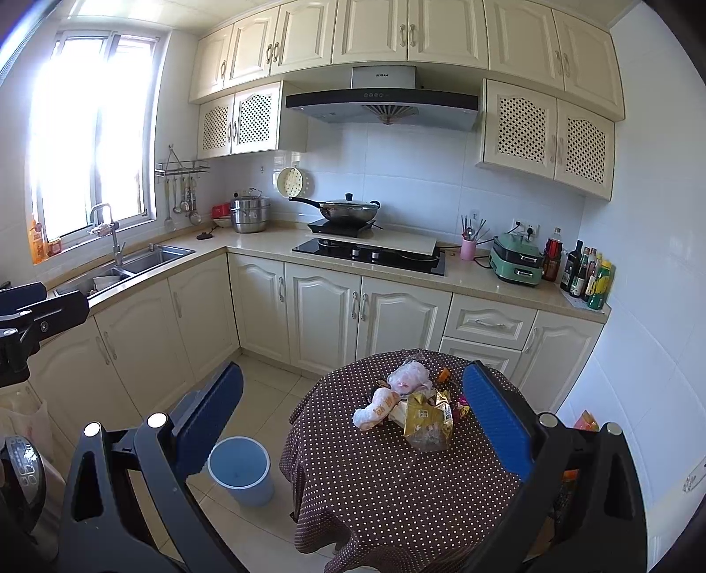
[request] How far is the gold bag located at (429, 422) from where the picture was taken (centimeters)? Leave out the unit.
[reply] 46.5
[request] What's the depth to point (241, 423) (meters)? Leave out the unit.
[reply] 1.204
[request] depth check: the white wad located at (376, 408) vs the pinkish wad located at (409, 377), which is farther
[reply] pinkish wad
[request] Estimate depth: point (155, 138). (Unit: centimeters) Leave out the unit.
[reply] 118.6
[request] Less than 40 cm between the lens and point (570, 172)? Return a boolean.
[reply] False
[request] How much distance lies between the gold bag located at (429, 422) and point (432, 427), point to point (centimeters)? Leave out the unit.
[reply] 2.3
